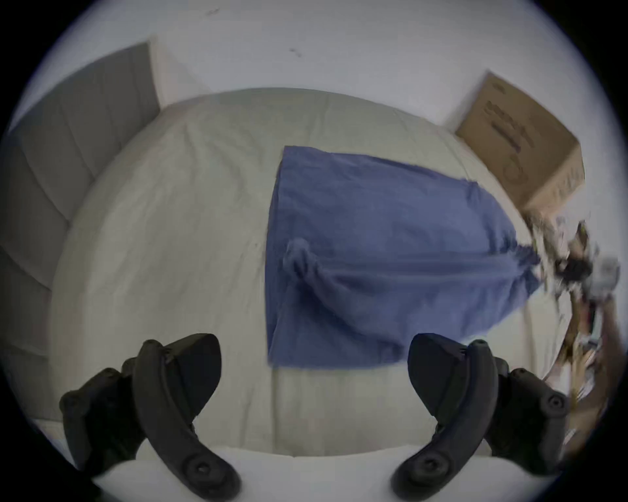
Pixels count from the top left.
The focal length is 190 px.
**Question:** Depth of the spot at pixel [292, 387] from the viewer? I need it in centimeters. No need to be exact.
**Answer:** 15 cm

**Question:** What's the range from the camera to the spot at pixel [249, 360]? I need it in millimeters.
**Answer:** 160 mm

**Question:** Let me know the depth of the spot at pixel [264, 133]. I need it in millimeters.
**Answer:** 356 mm

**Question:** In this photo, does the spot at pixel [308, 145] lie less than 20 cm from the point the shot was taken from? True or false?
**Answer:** false

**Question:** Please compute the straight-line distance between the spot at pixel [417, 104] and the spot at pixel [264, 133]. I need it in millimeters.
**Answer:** 810 mm

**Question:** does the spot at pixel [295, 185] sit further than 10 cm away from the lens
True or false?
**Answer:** true

